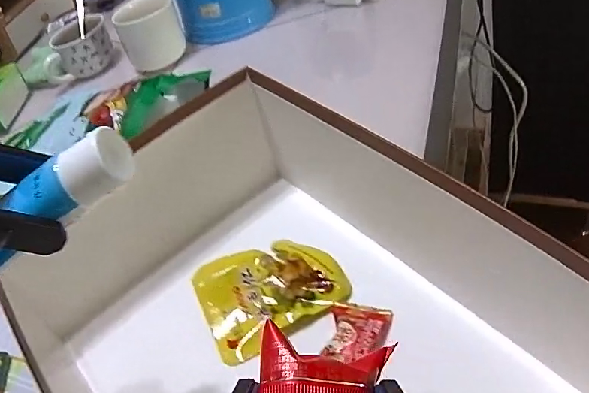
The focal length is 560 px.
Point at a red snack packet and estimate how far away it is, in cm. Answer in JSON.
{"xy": [363, 328], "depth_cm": 37.8}
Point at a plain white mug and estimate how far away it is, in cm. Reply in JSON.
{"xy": [146, 22], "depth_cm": 62.9}
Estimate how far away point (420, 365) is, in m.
0.367
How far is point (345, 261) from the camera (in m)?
0.433
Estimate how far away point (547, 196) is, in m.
1.236
